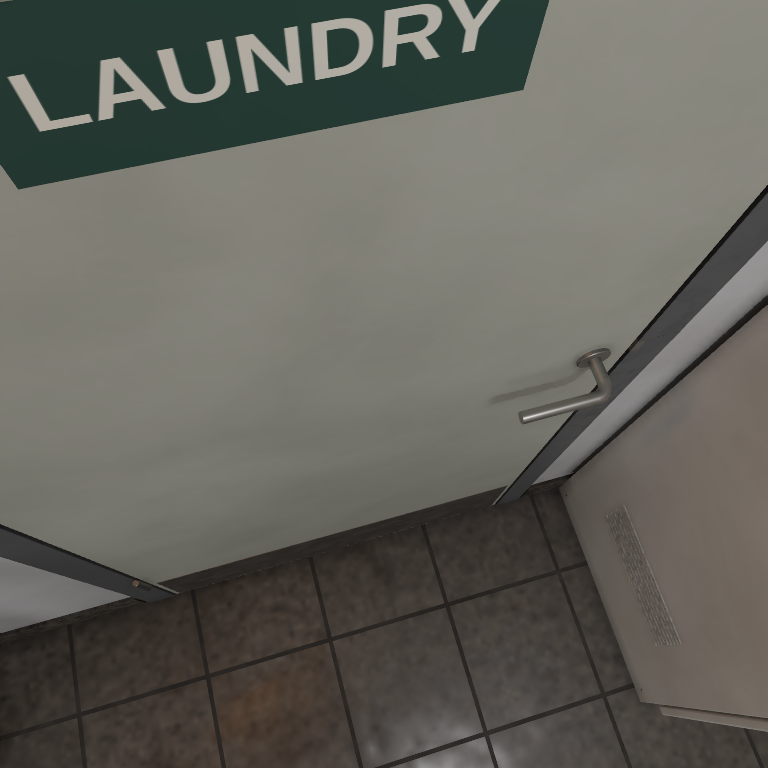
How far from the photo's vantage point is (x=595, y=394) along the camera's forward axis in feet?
3.00

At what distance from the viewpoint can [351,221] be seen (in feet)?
1.65

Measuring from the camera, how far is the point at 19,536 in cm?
95.9

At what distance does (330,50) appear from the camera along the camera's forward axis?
1.177 feet

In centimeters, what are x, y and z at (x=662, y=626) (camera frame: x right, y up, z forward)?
(60.0, -52.3, 149.9)

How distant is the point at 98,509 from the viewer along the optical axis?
0.95 meters

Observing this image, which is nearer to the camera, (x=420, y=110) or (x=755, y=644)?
(x=420, y=110)

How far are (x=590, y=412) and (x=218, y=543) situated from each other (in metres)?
0.75

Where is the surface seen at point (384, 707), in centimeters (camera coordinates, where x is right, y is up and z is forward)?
(0.1, -79.0, 169.9)

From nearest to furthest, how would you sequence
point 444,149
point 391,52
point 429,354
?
point 391,52, point 444,149, point 429,354

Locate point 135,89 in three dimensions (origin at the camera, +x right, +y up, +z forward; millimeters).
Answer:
(-124, 147, 347)

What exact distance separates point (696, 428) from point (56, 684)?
1.57 metres

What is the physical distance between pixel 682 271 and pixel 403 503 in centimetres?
89.5

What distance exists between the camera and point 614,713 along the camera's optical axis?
5.617ft

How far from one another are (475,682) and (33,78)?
5.586 ft

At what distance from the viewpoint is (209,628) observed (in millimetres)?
1752

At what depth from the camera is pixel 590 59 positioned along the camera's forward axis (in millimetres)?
419

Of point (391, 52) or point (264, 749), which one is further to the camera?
point (264, 749)

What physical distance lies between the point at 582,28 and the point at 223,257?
0.899 ft

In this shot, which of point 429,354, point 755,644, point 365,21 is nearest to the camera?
point 365,21

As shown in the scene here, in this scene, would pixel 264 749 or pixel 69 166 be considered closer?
pixel 69 166

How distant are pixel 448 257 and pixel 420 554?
1.37 m

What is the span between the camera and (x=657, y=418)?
130.4cm
